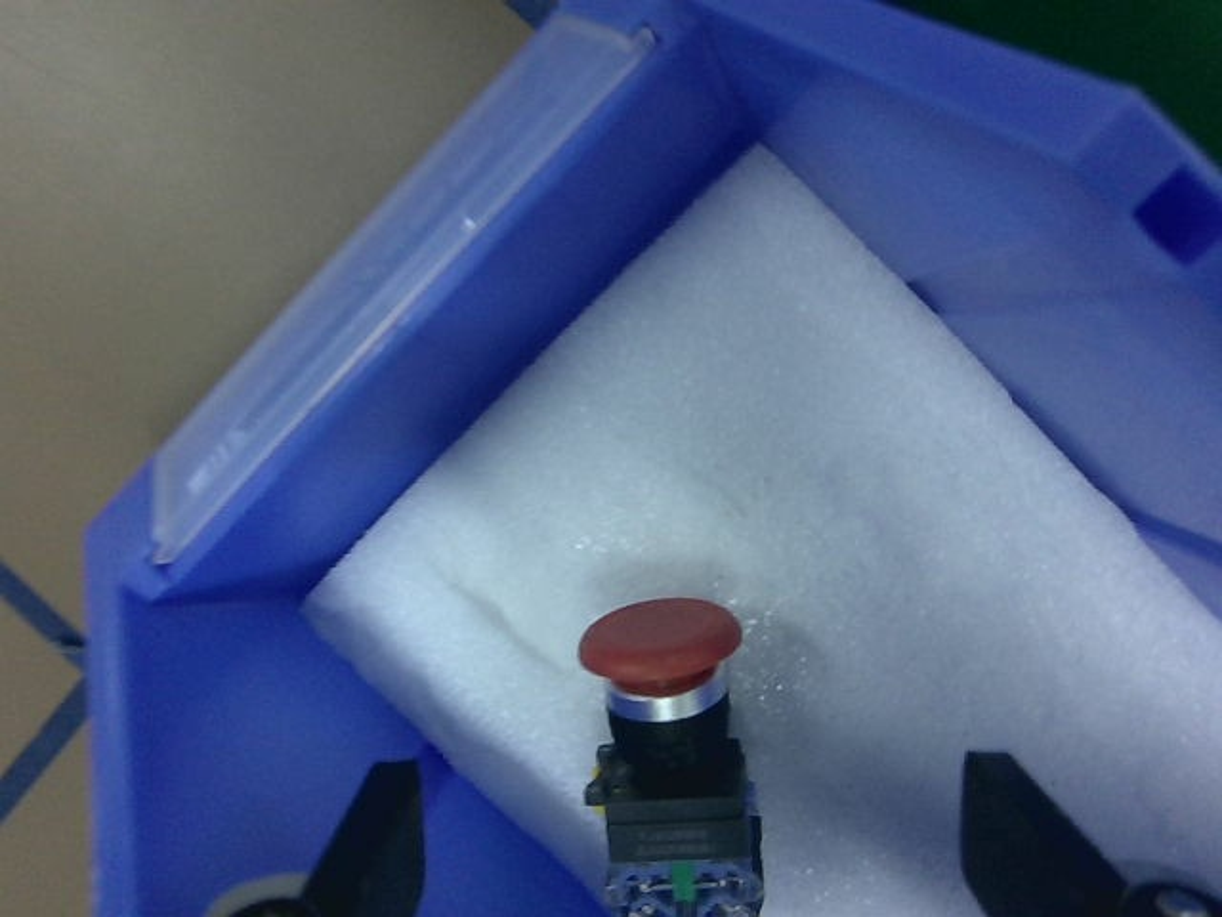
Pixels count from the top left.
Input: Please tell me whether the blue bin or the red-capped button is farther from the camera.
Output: The red-capped button
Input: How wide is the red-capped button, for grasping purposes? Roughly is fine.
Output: 34 millimetres
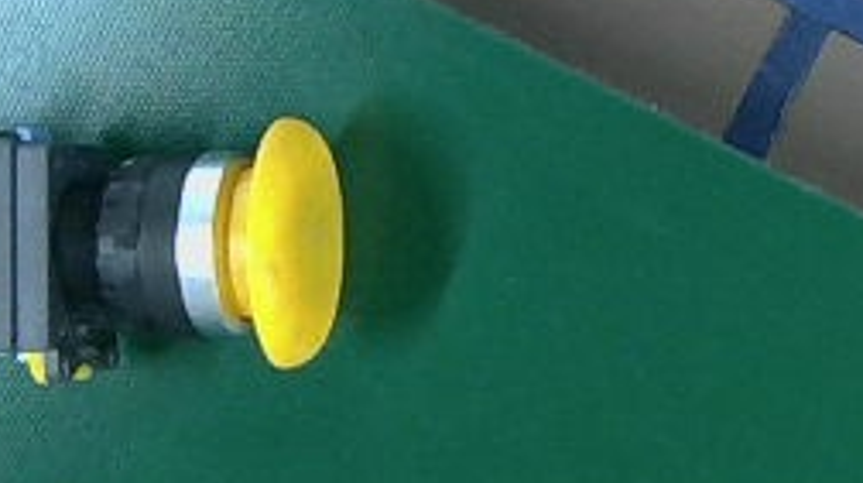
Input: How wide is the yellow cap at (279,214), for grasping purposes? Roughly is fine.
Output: 19 millimetres
